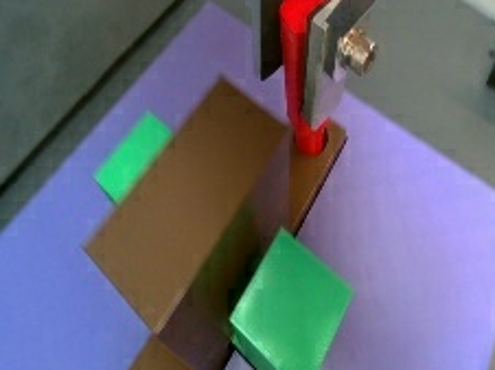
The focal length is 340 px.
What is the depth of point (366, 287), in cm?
16.9
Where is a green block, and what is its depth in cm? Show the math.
Position in the image: (288, 320)
Opposite edges: (243, 293), (330, 343)
Apparent size = sqrt((330 - 243)**2 + (343 - 293)**2) = 100 px
Actual size ~ 3.0 cm
Depth = focal length * actual size / apparent size = 340 * 3.0 / 100 = 10.2 cm
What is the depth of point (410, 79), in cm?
29.4
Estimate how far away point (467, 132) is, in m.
0.27
